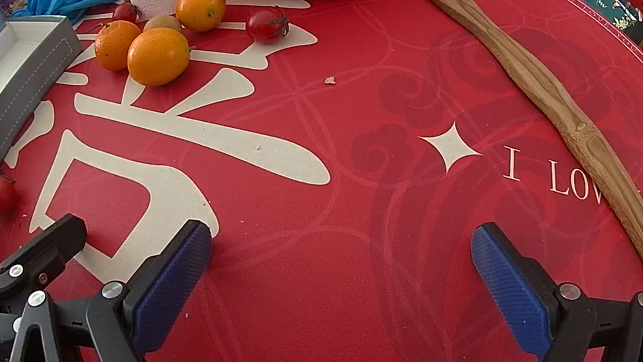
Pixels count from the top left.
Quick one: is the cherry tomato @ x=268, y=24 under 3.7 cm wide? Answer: Yep
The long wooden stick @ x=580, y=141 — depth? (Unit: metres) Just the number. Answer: 0.117
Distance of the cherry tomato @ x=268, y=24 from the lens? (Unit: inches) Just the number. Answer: 5.9
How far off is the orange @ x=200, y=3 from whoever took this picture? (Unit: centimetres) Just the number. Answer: 15.1
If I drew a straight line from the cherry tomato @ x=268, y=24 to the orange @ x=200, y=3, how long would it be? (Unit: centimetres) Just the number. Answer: 4.4
